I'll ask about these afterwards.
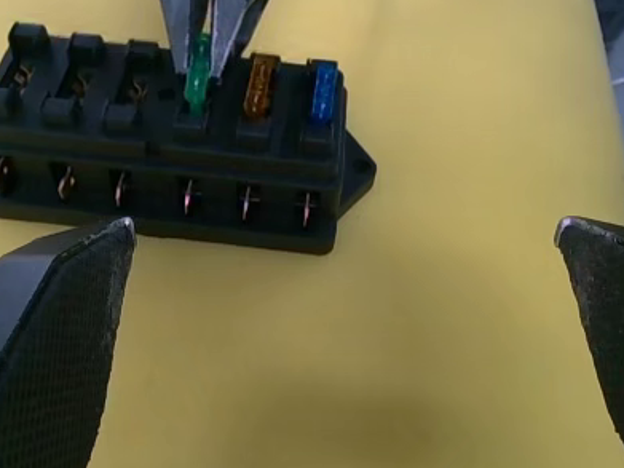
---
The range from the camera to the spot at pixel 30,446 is 6.6 centimeters.
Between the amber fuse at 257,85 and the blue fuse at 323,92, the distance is 1.6 centimeters.
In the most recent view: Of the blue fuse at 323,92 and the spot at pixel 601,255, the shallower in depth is the spot at pixel 601,255.
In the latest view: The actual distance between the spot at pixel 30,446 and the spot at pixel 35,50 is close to 12.2 centimeters.
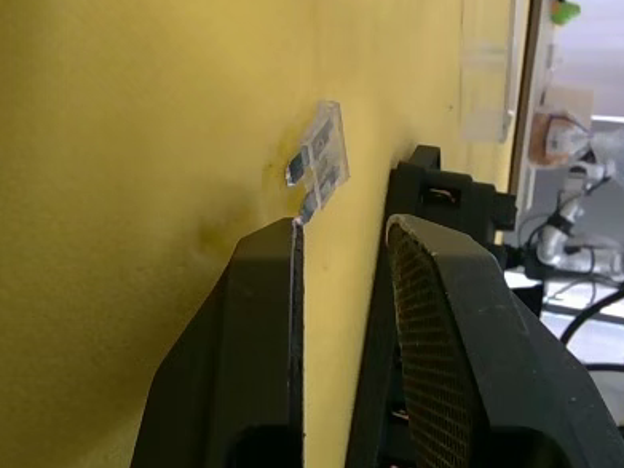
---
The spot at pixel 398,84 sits 19.3 centimeters from the camera.
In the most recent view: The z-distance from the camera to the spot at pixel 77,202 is 6.8 centimeters.
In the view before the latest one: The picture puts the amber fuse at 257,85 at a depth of 14.8 centimeters.
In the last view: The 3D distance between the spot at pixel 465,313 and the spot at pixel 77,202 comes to 4.5 centimeters.
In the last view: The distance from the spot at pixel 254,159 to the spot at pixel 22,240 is 4.9 centimeters.
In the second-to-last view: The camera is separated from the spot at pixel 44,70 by 15.6 centimeters.
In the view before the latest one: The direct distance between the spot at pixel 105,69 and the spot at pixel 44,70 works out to 1.6 centimeters.
